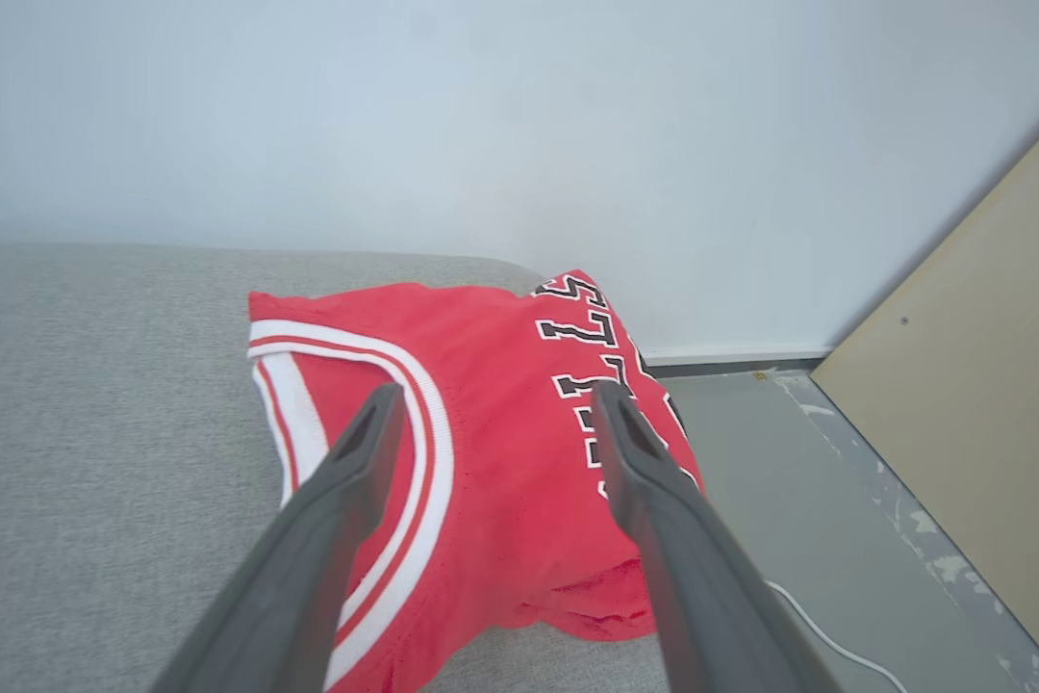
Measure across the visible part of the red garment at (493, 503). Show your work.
True span ~ 16.2 cm
Opposite edges: (445, 289), (522, 626)
Apparent span = sqrt((522 - 445)**2 + (626 - 289)**2) = 346 px
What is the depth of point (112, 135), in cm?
36.8
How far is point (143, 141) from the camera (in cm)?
37.8
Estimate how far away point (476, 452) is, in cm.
19.4
